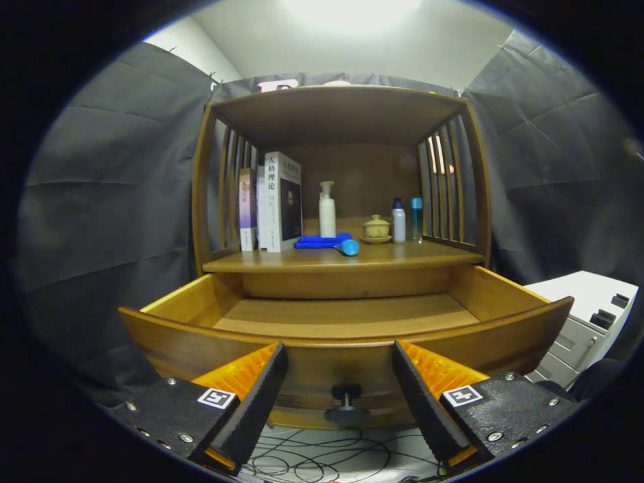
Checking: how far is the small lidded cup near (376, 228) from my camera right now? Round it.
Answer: 55 centimetres
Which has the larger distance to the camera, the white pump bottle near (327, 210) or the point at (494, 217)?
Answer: the point at (494, 217)
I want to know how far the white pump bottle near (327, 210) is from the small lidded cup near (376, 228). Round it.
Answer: 14 centimetres
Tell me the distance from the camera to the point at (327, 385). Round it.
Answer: 14 centimetres
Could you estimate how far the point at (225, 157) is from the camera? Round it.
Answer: 43 centimetres
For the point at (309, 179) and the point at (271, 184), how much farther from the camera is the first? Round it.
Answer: 19 centimetres
